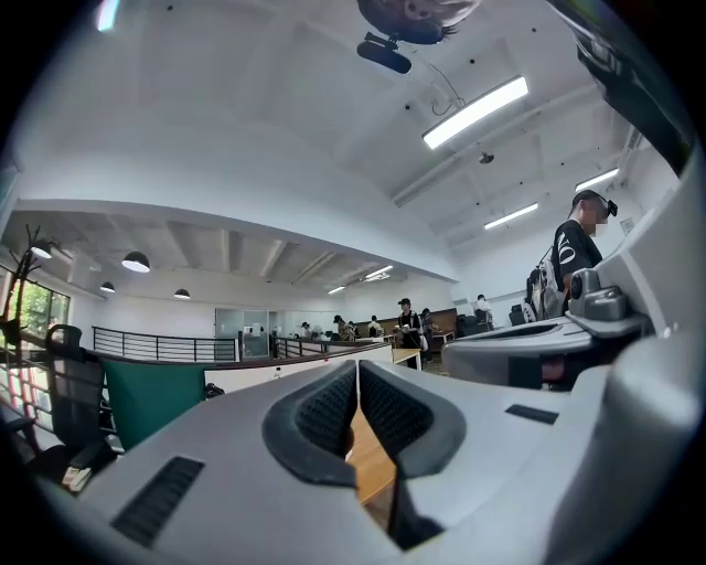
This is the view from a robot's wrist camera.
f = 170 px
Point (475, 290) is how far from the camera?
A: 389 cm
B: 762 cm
A
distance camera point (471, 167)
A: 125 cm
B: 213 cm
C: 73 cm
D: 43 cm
B
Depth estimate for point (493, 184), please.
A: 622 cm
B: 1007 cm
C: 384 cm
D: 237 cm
D
